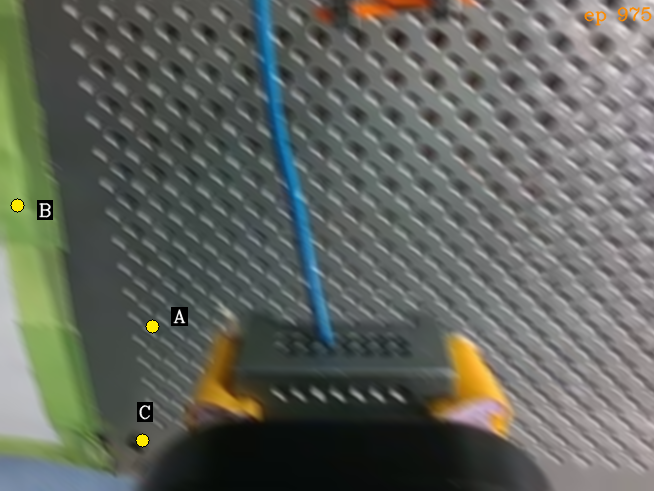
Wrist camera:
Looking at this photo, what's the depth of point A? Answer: 43.3 cm
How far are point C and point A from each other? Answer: 12.0 cm
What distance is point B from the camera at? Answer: 39.6 cm
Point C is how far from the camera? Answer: 49.4 cm
